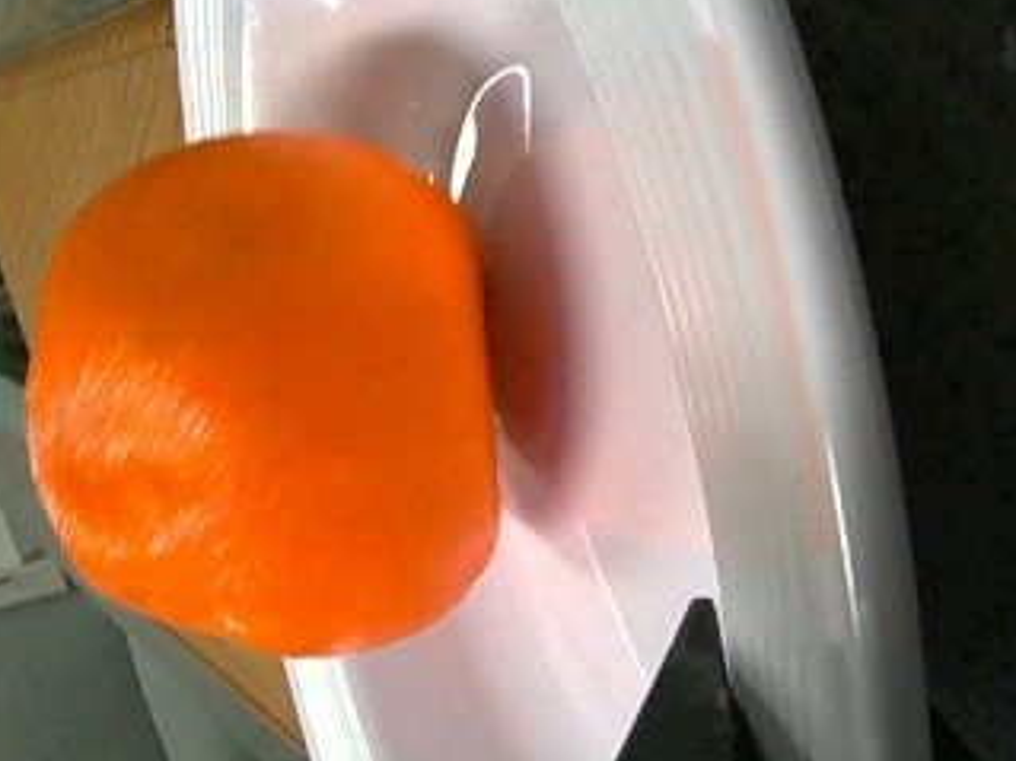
Please report the distance between the lens and the orange near <259, 370>.

~14.6 cm

I need the width of the orange near <259, 370>.

~5.5 cm

